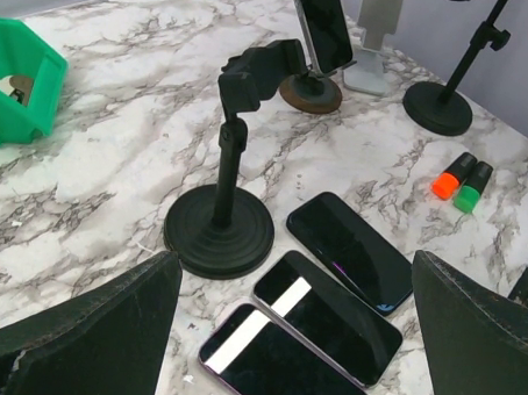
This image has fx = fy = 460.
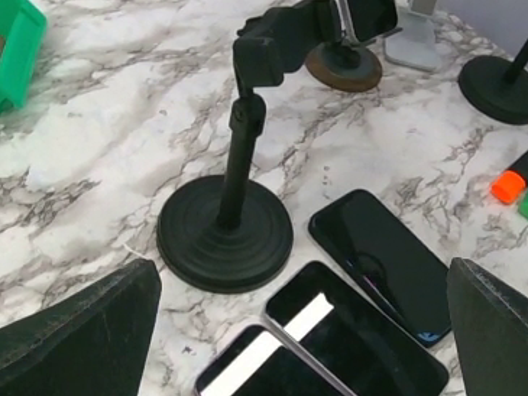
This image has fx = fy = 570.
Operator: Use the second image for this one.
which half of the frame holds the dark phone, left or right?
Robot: right
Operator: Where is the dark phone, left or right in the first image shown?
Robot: right
